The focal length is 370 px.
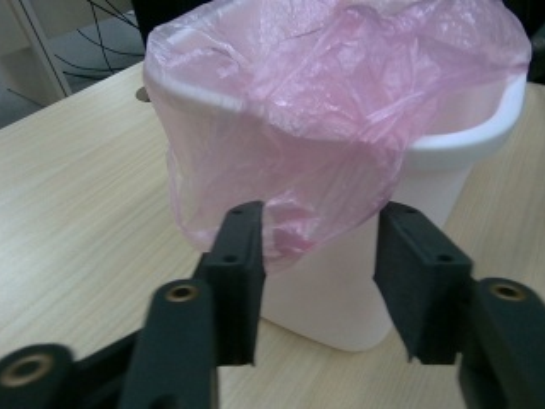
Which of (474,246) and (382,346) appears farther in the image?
(474,246)

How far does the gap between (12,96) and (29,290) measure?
1.958 m

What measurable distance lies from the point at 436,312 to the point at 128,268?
0.773 ft

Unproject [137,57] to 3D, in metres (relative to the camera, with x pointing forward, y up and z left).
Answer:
(1.963, 0.770, 0.704)

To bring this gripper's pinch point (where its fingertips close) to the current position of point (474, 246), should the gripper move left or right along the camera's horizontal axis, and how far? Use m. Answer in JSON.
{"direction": "right", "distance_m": 0.133}

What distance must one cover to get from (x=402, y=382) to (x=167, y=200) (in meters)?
0.220

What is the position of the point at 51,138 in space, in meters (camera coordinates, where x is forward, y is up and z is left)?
(0.387, 0.067, 0.224)

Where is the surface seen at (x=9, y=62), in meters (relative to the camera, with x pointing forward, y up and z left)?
(1.628, 0.608, 1.121)

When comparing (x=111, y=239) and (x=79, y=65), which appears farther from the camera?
(x=79, y=65)

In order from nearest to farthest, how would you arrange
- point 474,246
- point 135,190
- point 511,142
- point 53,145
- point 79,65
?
point 474,246 → point 135,190 → point 511,142 → point 53,145 → point 79,65

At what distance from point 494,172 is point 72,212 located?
362 mm

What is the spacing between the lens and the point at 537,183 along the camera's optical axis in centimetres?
30.6

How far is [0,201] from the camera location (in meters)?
0.321

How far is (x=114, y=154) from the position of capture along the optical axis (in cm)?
36.3

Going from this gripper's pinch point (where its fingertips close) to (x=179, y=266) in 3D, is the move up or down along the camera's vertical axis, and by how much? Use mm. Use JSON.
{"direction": "down", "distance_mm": 36}

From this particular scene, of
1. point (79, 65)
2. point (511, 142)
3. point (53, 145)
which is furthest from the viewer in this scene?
point (79, 65)

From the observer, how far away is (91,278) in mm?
260

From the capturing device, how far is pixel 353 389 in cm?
20.0

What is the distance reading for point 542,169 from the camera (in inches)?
12.55

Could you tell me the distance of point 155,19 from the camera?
140.8 cm

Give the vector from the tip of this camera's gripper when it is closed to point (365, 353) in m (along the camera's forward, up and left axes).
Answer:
(0.100, -0.080, -0.039)

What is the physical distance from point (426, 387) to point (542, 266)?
12.8 cm

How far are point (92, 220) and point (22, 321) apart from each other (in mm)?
87

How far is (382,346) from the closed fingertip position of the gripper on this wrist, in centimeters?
13.7

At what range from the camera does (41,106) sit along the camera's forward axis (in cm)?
173.0

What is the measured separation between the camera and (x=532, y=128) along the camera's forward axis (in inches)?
14.33

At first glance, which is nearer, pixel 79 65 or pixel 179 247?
pixel 179 247
